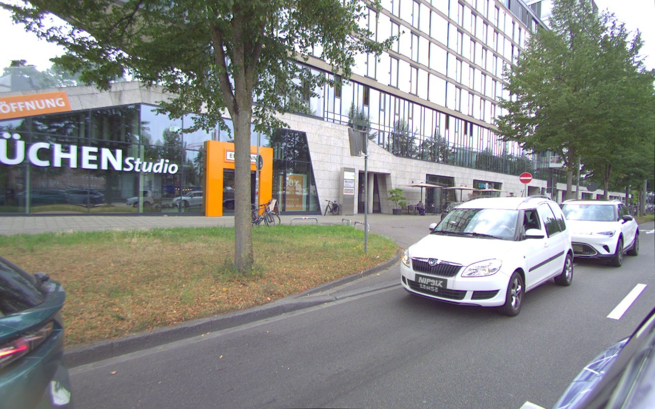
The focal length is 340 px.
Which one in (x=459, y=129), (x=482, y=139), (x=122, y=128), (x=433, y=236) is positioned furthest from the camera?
(x=482, y=139)

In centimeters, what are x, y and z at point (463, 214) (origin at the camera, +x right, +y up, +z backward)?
(278, -26, -672)

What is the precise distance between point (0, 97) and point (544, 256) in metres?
18.8

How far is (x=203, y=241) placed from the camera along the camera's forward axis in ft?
30.4

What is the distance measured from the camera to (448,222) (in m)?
6.27

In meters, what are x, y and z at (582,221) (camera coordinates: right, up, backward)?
(6.64, -0.51, -8.68)

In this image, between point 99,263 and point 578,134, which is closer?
point 99,263

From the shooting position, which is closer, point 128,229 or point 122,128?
point 128,229

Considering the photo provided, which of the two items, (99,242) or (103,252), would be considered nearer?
(103,252)

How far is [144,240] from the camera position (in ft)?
29.9

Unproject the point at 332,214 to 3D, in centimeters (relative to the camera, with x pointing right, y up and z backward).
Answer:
(66, -96, -2410)

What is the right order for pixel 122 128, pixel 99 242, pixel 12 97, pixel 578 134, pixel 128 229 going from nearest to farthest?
pixel 99 242
pixel 128 229
pixel 12 97
pixel 578 134
pixel 122 128

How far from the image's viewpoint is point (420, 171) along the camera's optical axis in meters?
31.8

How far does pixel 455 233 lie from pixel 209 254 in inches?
201

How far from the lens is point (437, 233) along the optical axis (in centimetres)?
550

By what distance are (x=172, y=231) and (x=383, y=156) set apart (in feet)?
68.2

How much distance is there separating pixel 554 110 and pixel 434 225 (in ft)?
49.0

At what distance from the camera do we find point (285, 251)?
8.10 metres

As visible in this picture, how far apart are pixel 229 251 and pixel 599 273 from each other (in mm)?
7636

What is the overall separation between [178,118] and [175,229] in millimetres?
3870

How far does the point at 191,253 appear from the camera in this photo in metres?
7.51

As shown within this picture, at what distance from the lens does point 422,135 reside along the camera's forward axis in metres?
32.2

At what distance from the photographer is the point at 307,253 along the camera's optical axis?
803cm
